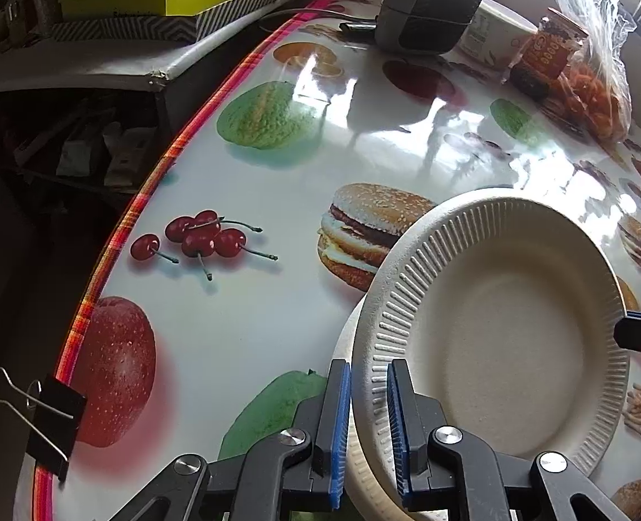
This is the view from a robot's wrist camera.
- The table at (255, 177) closer than the spot at pixel (233, 397)?
- no
- Which one's further back, the spot at pixel (421, 58) or the white paper plate at (506, 344)?
- Ranking the spot at pixel (421, 58) and the white paper plate at (506, 344) by depth, the farther comes out as the spot at pixel (421, 58).
- Of the spot at pixel (532, 467) and the dark fan at (428, 0), which is a longer way from the camera?
- Between the spot at pixel (532, 467) and the dark fan at (428, 0), the more distant from the lens is the dark fan at (428, 0).
- What depth would a depth sensor at the camera report for the spot at pixel (495, 248) (centimeters)?
- Measured from the camera, the spot at pixel (495, 248) is 14.9cm away.
- What is the distance between the camera and the spot at pixel (157, 231) (centimeters)?
- The z-distance from the camera to the spot at pixel (157, 231) is 18.8cm.
- Depth check: which is nearer the camera, the spot at pixel (266, 482) or the jar at (550, 49)?
- In this photo, of the spot at pixel (266, 482) and the jar at (550, 49), the one closer to the camera is the spot at pixel (266, 482).
